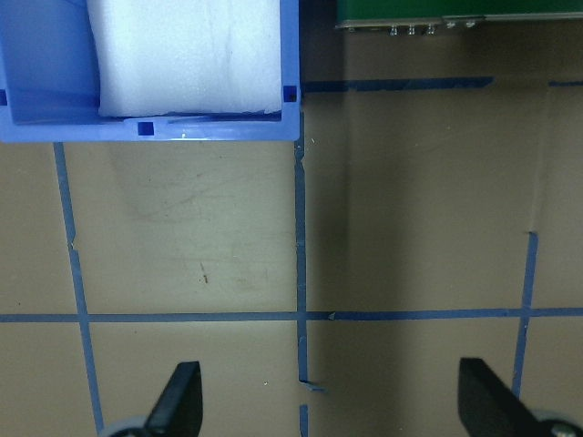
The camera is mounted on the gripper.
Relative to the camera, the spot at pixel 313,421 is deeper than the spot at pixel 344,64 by 0.097 m.
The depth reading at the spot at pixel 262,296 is 0.450 m.
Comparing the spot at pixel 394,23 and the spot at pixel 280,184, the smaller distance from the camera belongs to the spot at pixel 394,23.
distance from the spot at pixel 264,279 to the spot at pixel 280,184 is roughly 0.104 m
